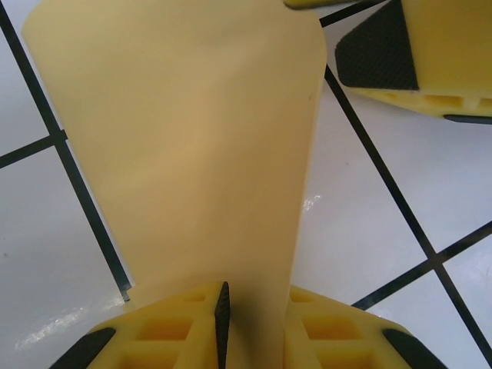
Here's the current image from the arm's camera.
The forward offset of the yellow sheet located at (184, 137) from the gripper's fingertips along the approach axis is 4 centimeters.
To aim the arm at the yellow sheet located at (184, 137), jog it 2 centimeters to the left and 4 centimeters up.
